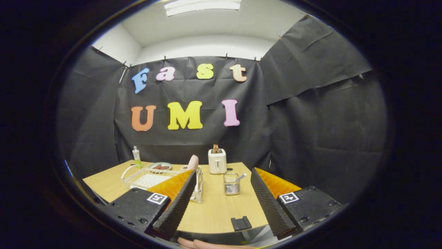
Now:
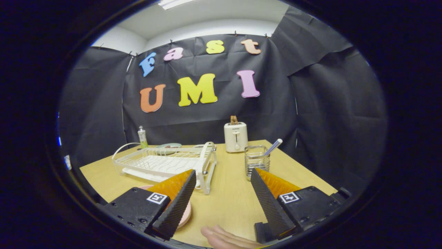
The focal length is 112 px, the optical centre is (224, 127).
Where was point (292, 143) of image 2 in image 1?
[265, 164]
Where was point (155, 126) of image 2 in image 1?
[145, 144]
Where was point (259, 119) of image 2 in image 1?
[237, 145]
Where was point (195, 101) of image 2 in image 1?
[183, 126]
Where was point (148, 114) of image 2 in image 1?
[138, 133]
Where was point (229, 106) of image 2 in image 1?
[212, 133]
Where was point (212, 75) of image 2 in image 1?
[200, 103]
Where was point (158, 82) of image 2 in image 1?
[149, 102]
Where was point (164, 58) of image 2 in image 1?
[156, 77]
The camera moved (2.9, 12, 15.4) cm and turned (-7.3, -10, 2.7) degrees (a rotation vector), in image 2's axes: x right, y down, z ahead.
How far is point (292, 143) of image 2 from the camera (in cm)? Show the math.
Same point in image 1: (265, 164)
Lens distortion: too large to triangulate
Estimated depth ≈ 87.9 cm
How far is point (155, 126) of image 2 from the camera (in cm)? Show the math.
Same point in image 1: (145, 144)
Lens distortion: too large to triangulate
Estimated depth ≈ 89.3 cm
